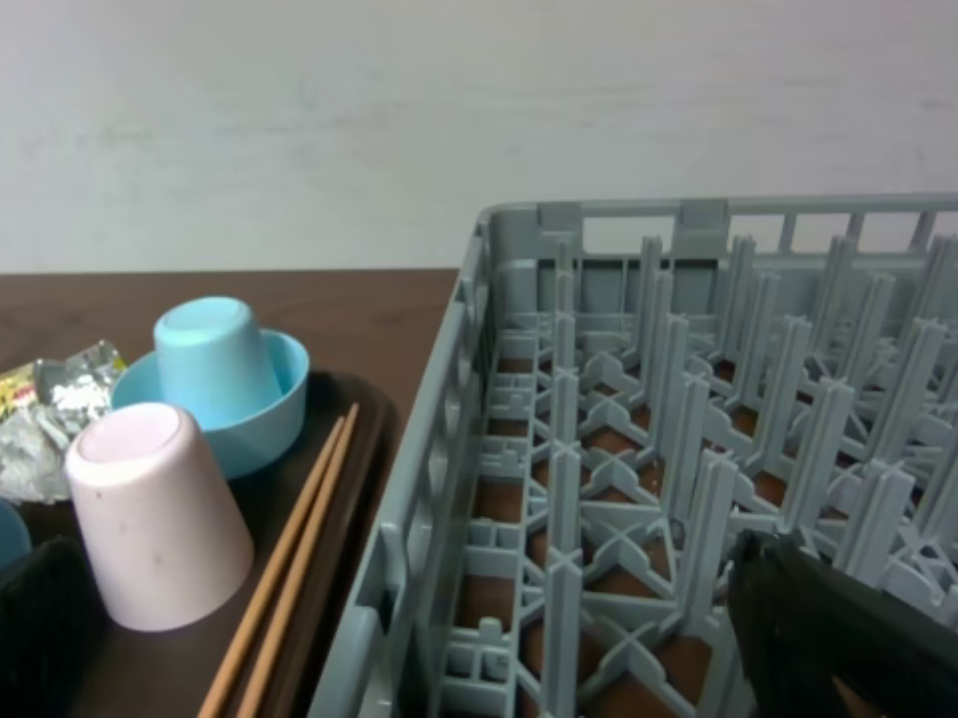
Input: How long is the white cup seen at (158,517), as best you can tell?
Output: About 9.8 cm
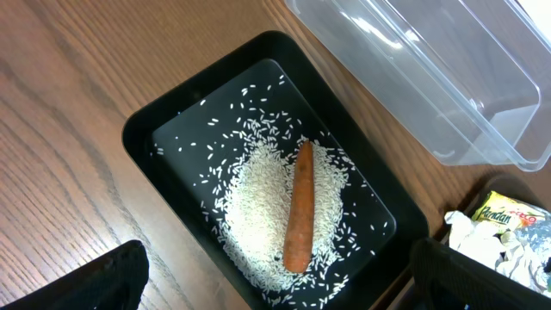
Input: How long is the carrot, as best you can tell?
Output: About 13.1 cm
